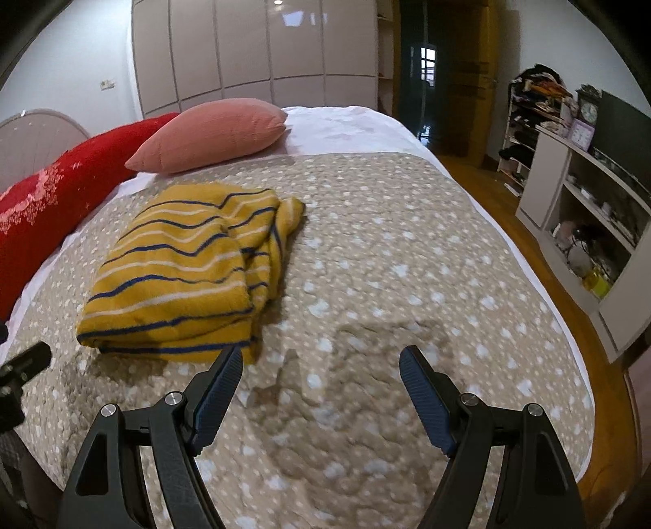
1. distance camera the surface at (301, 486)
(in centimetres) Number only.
11.6
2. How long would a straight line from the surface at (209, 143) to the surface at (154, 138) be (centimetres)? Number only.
15.9
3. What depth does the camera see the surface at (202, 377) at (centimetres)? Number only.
8.4
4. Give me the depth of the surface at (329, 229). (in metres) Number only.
0.298
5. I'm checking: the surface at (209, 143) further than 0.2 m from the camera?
yes
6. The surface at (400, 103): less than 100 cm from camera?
no
